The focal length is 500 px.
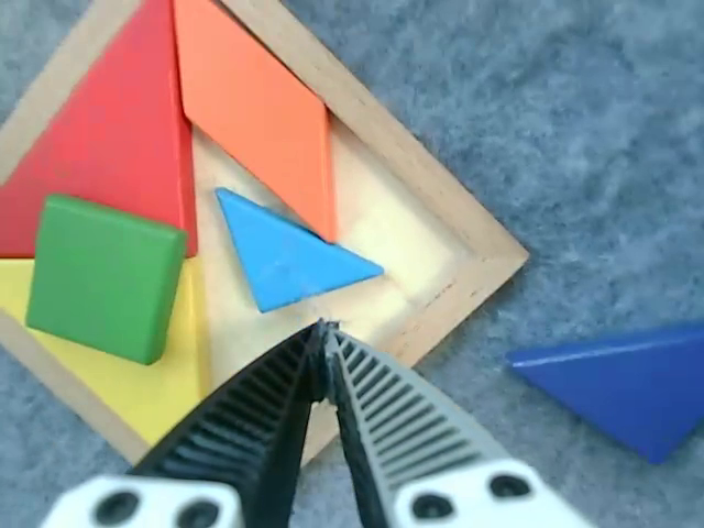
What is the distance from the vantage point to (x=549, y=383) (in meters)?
0.123

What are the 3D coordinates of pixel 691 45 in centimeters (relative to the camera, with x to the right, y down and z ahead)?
(7.9, -5.1, 11.5)

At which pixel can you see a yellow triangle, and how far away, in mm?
(133, 381), 134 mm

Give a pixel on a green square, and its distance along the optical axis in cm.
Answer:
(105, 275), 12.2 cm

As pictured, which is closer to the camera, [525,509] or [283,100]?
[525,509]

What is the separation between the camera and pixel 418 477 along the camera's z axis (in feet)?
0.250

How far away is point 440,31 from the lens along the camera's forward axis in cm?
12.1

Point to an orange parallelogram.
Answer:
(259,111)

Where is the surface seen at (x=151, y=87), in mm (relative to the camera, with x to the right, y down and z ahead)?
(-49, -43, 121)

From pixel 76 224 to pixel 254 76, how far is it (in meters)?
0.056

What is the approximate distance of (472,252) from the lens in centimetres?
12.2

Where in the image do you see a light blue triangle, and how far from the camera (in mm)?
(285, 259), 126 mm

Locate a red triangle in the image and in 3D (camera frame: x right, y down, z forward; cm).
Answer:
[111,142], at (-6.0, -3.0, 12.4)

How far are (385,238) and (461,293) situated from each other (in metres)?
0.024

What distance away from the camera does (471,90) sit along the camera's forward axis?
12.2 cm

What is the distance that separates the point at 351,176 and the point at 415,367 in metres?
0.054

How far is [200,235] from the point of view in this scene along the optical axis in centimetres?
13.4

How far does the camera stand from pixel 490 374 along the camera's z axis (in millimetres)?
133

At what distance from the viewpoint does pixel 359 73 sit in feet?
0.410

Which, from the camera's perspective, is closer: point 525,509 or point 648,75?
point 525,509

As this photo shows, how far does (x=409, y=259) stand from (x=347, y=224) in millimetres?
19

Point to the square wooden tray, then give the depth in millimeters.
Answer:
(462, 219), 120 millimeters
